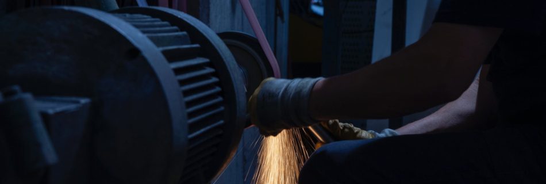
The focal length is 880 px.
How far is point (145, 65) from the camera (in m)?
1.429
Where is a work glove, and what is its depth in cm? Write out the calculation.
Location: (353, 131)
Edge pixels: (322, 126), (398, 134)
Span in pixels = √((398 − 322)² + (134 − 126)²) = 76 px
Actual span ≈ 20.1 cm
Depth = focal length × actual span ÷ span in pixels = 880 × 20.1 ÷ 76 = 232.7 cm
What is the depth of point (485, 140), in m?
1.910
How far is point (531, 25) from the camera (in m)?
1.737
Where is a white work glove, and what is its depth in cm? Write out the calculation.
Location: (281, 104)
Edge pixels: (250, 119), (322, 78)
Span in pixels = √((322 − 250)² + (119 − 78)²) = 83 px
Actual span ≈ 17.9 cm
Depth = focal length × actual span ÷ span in pixels = 880 × 17.9 ÷ 83 = 189.8 cm
